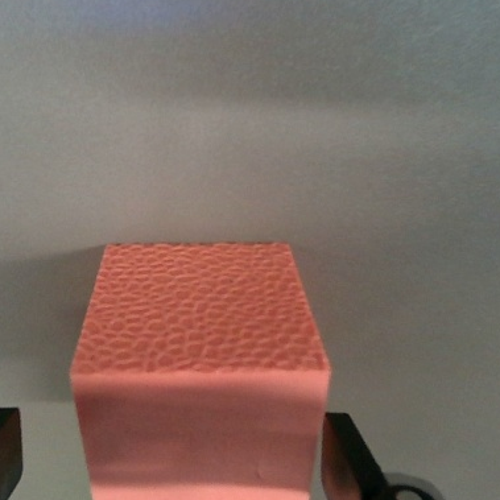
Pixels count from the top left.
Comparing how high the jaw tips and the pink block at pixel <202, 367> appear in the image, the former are lower.
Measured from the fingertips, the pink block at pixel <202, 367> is 6 centimeters away.
